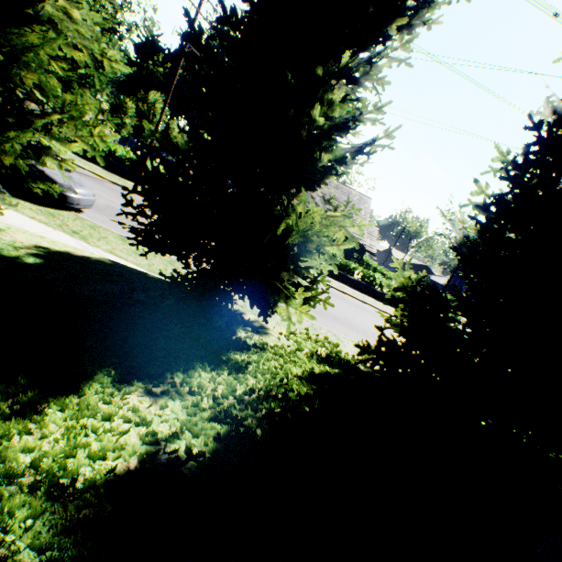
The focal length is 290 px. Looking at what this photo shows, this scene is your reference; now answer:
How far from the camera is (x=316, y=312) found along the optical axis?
41.8 ft

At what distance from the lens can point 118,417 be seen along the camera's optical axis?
96.9 inches

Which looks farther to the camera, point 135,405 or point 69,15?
point 69,15

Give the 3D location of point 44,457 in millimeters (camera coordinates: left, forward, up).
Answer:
(1570, 1962, -1171)

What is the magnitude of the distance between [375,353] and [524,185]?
3.78m

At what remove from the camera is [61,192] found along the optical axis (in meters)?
9.32

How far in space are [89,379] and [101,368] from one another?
174 millimetres

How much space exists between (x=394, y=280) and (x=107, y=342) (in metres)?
5.44

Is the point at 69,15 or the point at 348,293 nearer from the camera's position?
the point at 69,15

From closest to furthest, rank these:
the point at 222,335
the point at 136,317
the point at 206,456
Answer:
the point at 206,456 < the point at 136,317 < the point at 222,335

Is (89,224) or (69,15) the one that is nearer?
(69,15)

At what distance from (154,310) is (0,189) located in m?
3.46

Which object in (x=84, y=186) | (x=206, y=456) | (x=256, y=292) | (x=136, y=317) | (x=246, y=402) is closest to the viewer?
(x=206, y=456)

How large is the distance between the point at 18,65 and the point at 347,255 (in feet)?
77.9

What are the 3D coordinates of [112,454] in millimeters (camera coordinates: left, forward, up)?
(1221, 2136, -1257)

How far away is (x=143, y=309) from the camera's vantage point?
4297mm

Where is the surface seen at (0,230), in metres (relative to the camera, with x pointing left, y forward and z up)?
(4.81, 5.05, 0.86)

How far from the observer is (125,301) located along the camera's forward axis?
437 centimetres

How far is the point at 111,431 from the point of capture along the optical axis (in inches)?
91.2

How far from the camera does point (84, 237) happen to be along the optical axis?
8431 mm

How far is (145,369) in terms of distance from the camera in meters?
3.11

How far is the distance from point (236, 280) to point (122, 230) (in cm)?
778

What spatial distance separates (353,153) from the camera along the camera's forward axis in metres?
4.67
